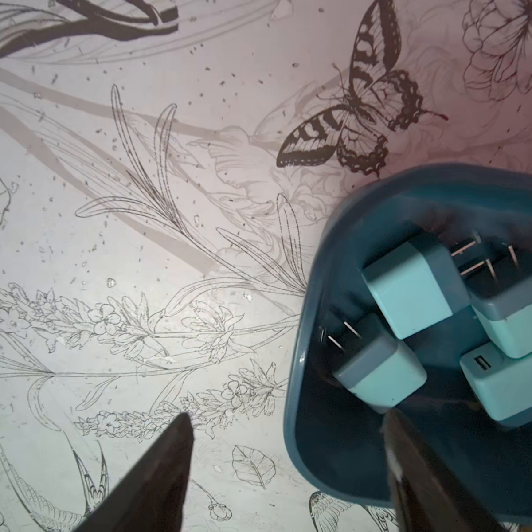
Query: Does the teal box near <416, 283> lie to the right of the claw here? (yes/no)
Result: yes
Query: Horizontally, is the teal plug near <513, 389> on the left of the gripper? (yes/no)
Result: no
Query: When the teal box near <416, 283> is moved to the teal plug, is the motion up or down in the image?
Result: down
